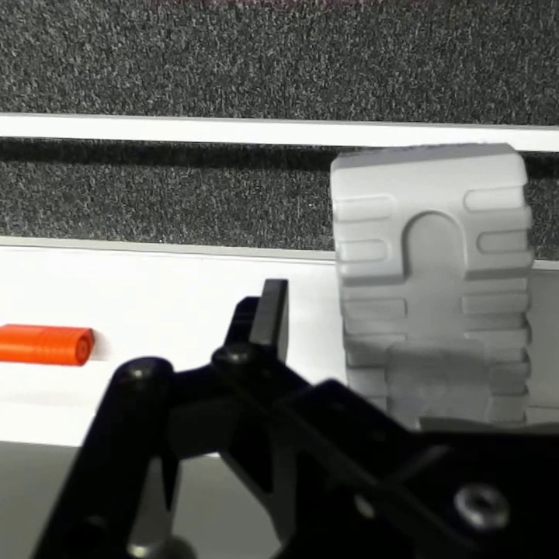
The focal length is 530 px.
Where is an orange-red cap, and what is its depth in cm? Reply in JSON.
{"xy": [18, 342], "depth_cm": 23.5}
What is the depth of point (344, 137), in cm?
65.3
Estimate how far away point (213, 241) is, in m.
0.98
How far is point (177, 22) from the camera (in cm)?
79.0
